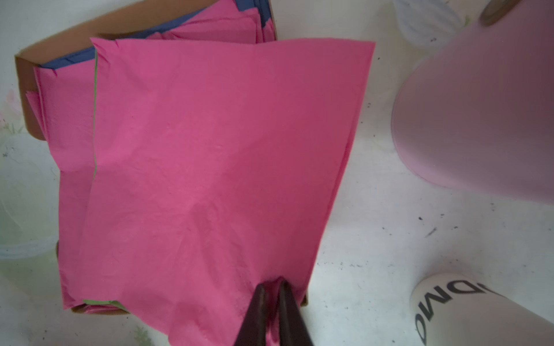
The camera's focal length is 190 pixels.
Q: Should the hand be moved left or right to match up with the pink napkin located at x=224, y=135?
A: Left!
Q: how far till the fingertips are even with the pink napkin located at x=224, y=135
In centimetres, please.
A: 7.3 cm more.
Q: Does the hand have to go higher or lower in its camera image to point at the pink napkin located at x=224, y=135?
A: It has to go up to point at the pink napkin located at x=224, y=135.
